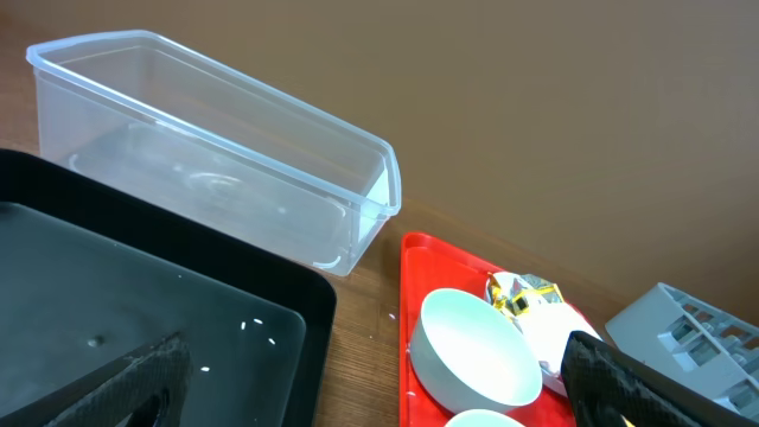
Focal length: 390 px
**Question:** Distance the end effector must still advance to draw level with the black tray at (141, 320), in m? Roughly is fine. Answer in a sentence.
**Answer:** Along the tool axis, the black tray at (141, 320) sits beyond the tool tip by 0.13 m.

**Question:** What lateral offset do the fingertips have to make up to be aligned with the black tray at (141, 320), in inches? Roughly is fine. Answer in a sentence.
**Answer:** Lining my fingers up with the black tray at (141, 320) takes a sideways move of 6 in left.

